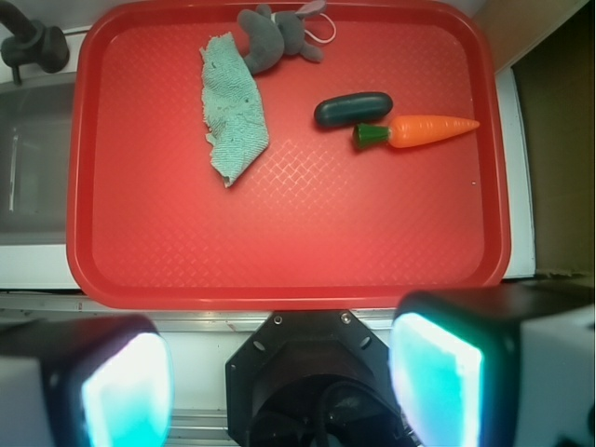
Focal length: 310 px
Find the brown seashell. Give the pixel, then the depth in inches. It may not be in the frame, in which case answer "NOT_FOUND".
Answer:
NOT_FOUND
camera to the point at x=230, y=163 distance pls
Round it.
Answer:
11 inches
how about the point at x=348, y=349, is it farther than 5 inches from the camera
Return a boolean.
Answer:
true
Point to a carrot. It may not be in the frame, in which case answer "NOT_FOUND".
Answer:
x=430, y=129
